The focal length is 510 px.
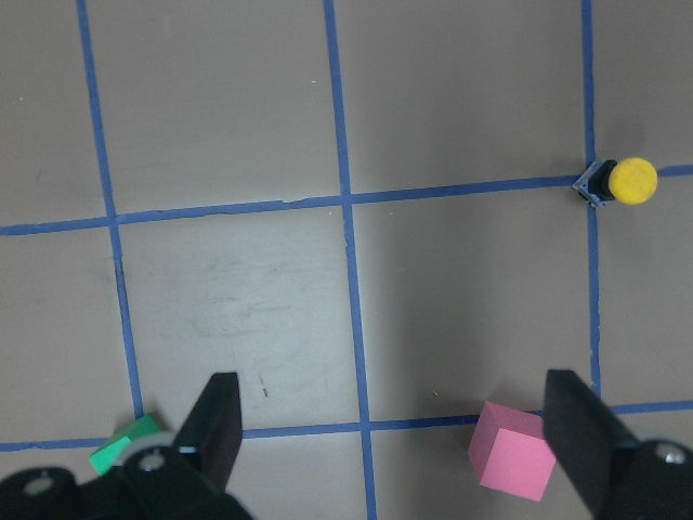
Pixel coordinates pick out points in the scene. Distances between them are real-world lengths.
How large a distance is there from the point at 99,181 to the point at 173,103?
0.110 m

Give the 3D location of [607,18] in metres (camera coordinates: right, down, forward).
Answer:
(0.237, -0.225, 0.473)

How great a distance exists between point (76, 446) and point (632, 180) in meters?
0.609

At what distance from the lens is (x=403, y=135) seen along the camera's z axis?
0.493m

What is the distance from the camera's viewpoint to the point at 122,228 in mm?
514

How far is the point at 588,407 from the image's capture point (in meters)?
0.119

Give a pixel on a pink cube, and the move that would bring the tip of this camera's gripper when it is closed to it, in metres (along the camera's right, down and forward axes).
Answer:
[512, 451], offset (0.135, 0.140, 0.310)

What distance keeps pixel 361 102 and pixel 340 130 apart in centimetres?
3.3

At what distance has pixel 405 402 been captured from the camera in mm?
530

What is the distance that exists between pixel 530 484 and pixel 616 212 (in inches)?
10.80

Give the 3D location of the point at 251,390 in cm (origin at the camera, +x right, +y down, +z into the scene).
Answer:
(-10.9, 13.9, 53.4)

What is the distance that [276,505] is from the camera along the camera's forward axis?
0.550m

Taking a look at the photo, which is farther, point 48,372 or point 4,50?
point 48,372

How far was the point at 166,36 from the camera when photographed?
0.486 metres

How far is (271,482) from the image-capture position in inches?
21.52

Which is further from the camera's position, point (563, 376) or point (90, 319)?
point (90, 319)

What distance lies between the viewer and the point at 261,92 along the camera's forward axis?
0.491 meters

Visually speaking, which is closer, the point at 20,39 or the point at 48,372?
the point at 20,39
